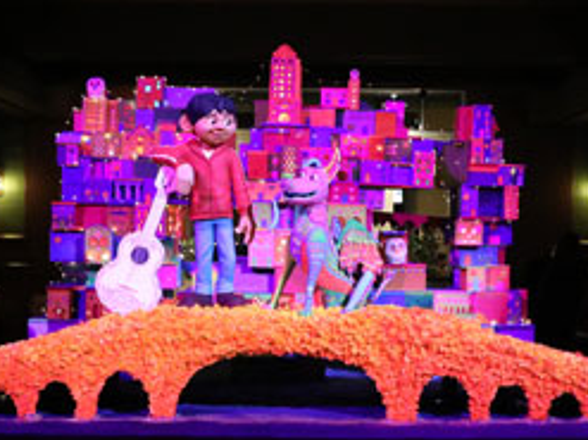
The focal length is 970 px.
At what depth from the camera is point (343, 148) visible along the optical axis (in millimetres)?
7517

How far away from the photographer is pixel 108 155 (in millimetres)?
7521

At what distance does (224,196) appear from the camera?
5523mm

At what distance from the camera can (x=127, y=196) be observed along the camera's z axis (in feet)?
24.9

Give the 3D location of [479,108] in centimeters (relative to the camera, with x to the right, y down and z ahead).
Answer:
(151, -90, 788)

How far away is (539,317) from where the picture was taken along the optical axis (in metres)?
7.96

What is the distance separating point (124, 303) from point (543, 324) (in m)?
4.09

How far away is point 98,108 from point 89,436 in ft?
14.1

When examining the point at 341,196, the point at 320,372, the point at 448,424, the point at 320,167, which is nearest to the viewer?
the point at 448,424

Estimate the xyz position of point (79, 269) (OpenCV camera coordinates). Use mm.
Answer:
(-1701, 403, 7710)

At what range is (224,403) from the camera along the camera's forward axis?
176 inches

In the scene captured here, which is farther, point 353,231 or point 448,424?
point 353,231

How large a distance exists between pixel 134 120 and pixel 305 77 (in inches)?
131

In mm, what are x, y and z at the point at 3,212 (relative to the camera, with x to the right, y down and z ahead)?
(-3760, -83, 12625)

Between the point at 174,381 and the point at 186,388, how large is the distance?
0.93 metres

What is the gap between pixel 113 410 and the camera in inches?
158

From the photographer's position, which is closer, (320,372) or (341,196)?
(320,372)

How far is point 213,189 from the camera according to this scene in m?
5.51

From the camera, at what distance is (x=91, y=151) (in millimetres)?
7525

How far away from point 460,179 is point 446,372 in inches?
169

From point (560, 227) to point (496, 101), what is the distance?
6.01 feet

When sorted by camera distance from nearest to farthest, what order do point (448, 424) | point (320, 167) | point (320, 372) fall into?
point (448, 424)
point (320, 372)
point (320, 167)

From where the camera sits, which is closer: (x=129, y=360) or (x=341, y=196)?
(x=129, y=360)
